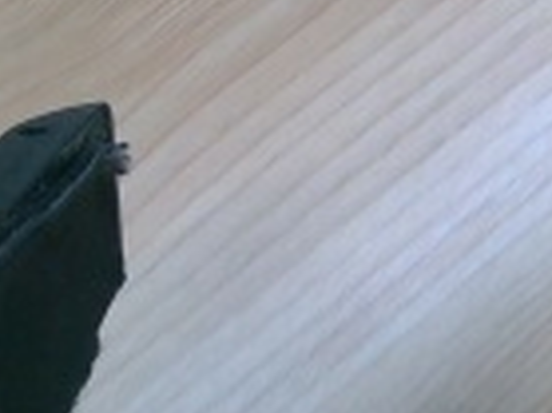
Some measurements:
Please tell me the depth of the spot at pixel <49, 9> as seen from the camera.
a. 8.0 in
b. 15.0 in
a. 8.0 in
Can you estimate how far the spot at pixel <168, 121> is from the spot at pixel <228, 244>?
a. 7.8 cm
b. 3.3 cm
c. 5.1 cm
b. 3.3 cm
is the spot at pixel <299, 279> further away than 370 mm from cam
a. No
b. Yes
a. No
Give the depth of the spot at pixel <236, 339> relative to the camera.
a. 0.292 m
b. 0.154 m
b. 0.154 m
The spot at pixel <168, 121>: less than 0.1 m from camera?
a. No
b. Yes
a. No
